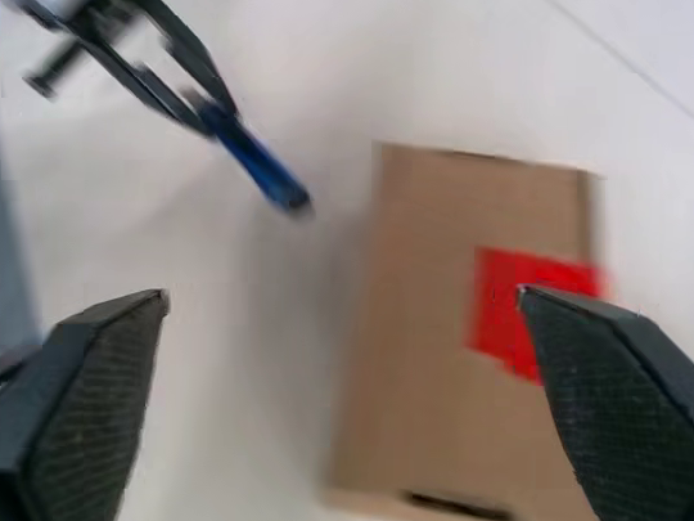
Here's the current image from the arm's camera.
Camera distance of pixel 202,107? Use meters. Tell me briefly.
Close to 0.214 meters.
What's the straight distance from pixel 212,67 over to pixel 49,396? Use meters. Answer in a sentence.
The distance is about 0.192 meters.
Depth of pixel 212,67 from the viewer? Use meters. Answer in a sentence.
It's 0.220 meters away.
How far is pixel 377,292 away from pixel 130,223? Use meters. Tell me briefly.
0.158 meters or so.
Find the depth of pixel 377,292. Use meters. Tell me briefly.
Close to 0.194 meters.
